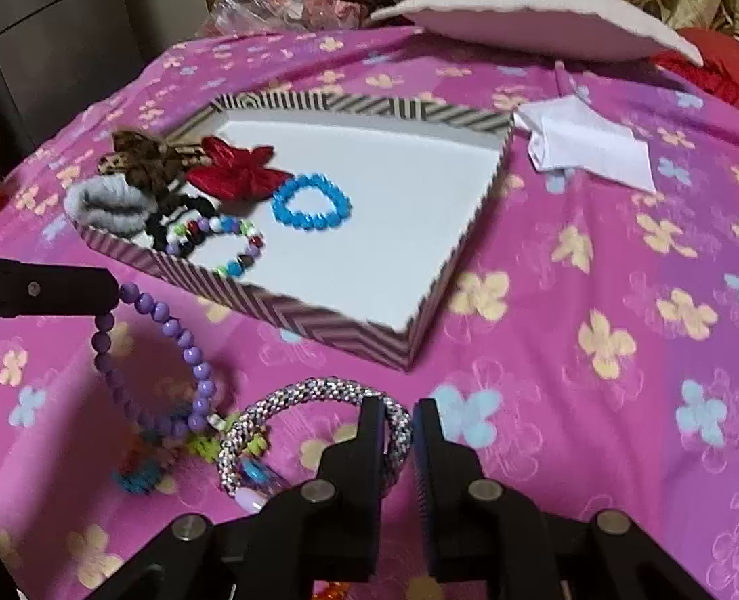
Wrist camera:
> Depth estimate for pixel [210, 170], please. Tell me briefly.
The camera is 297 millimetres from pixel [210, 170].
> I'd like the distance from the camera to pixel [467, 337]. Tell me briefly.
Maybe 215 millimetres.
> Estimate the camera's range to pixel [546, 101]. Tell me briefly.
The depth is 397 millimetres.
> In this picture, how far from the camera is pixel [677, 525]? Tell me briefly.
127 millimetres.
